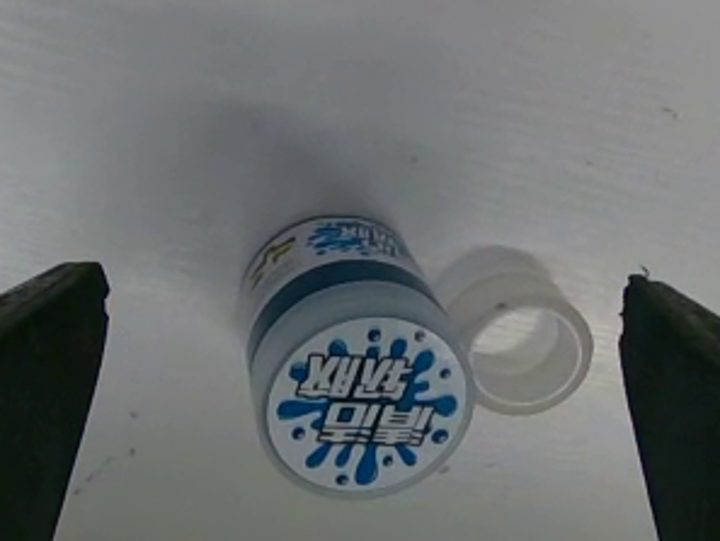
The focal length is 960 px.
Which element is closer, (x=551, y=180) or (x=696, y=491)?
(x=696, y=491)

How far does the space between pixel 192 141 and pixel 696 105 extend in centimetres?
17.8

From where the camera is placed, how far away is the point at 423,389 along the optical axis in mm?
278

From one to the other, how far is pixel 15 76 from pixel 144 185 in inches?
2.02

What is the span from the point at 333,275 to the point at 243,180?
5.3 centimetres

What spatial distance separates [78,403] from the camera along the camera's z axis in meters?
0.144

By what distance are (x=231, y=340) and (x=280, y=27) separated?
4.37 inches

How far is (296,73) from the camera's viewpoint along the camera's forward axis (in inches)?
11.93

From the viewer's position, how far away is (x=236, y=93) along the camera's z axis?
30.2cm

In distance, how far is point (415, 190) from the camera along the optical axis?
0.327 metres

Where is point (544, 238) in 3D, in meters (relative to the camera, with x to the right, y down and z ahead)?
(0.067, -0.012, 0.344)

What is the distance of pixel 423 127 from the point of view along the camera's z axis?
318 mm

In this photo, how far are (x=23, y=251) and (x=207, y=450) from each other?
99mm

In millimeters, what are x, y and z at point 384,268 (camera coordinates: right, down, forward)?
(8, -1, 290)

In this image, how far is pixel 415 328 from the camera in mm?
269

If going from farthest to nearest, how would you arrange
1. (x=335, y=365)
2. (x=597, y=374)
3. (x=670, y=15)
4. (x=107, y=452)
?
(x=597, y=374) > (x=107, y=452) > (x=670, y=15) > (x=335, y=365)

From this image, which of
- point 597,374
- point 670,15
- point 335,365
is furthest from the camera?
point 597,374

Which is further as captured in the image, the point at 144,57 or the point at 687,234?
the point at 687,234

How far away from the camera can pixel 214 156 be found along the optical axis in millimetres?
310

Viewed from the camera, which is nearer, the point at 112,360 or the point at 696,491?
the point at 696,491

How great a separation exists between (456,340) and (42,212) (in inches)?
5.44

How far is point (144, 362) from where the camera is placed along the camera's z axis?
33.6 centimetres

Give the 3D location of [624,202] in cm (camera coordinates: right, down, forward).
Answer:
(9.7, -2.5, 34.4)
